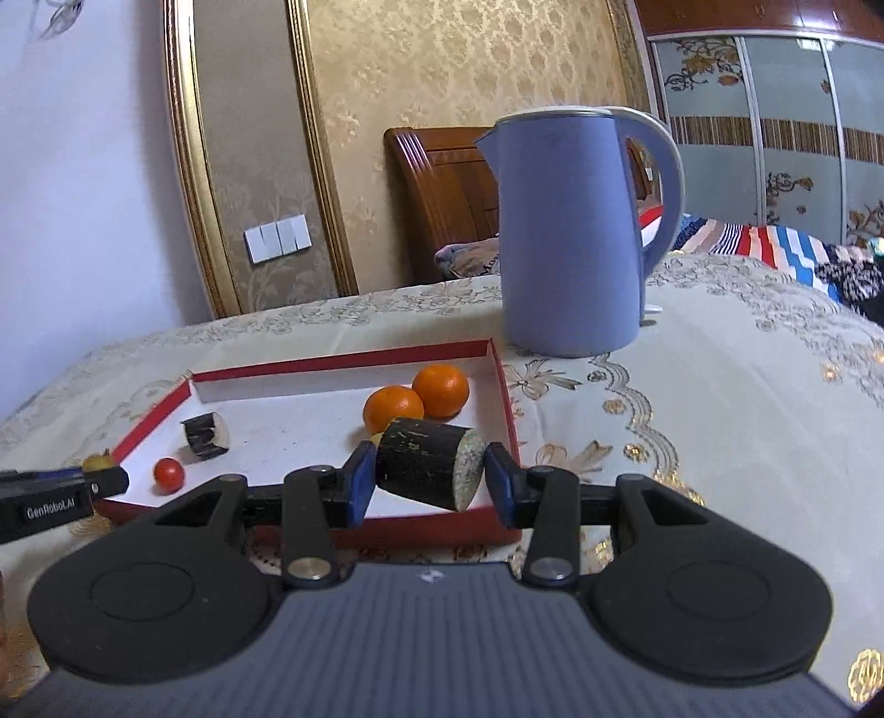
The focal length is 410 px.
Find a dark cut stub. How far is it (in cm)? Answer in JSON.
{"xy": [425, 463], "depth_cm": 12.4}
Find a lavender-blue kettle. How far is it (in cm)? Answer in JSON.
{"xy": [569, 232], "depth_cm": 34.5}
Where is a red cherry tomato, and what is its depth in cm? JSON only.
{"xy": [168, 474], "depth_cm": 26.3}
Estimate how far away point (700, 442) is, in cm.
23.3
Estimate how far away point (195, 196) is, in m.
0.842
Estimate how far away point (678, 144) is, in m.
2.745
